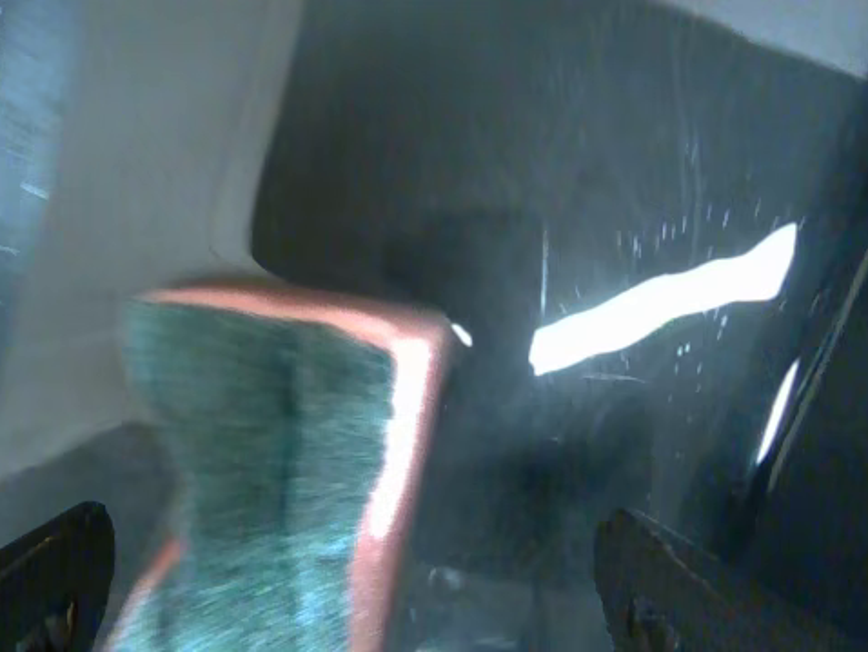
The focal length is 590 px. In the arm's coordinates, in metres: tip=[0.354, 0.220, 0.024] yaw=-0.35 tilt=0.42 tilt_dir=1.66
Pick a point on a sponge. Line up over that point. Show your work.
Sponge: pixel (284, 451)
Where the gripper would land: (351, 534)
Offset right in the picture ≈ -0.011 m
Offset up in the picture ≈ 0.014 m
Picture right, in the arm's axes = (cos(yaw), sin(yaw)) = (cos(-0.35), sin(-0.35)) = (0.939, -0.343)
Picture up, in the arm's axes = (-sin(yaw), cos(yaw)) = (0.343, 0.939)
Move = offset right × picture right + offset up × picture up = -0.011 × (0.939, -0.343) + 0.014 × (0.343, 0.939) = (-0.006, 0.017) m
Goal = tip + move = (0.354, 0.220) + (-0.006, 0.017) = (0.348, 0.237) m
Distance to move = √((-0.006)² + 0.017²) = 0.018 m
Lined up before moving (within 0.02 m)? 0.018 < 0.02, so yes
